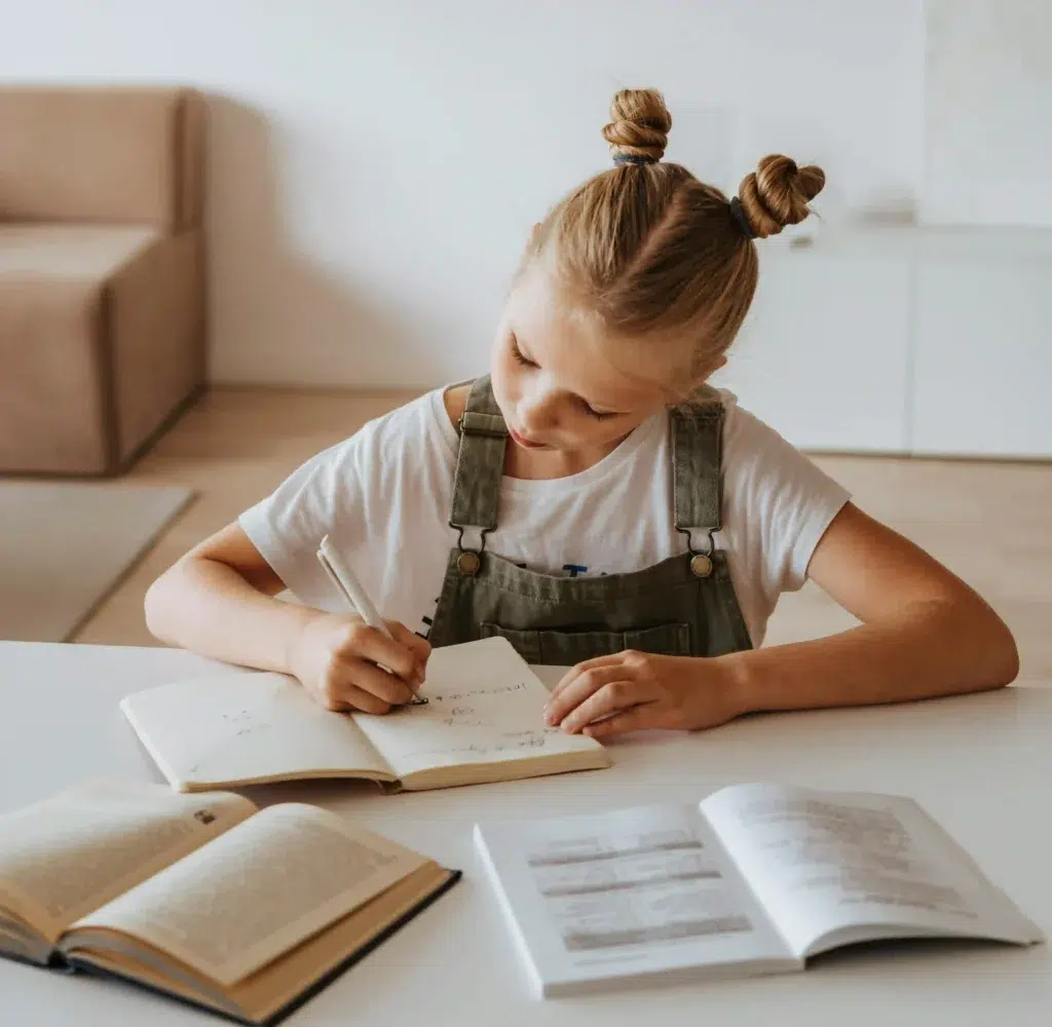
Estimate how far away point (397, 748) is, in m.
1.03
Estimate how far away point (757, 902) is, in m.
0.85
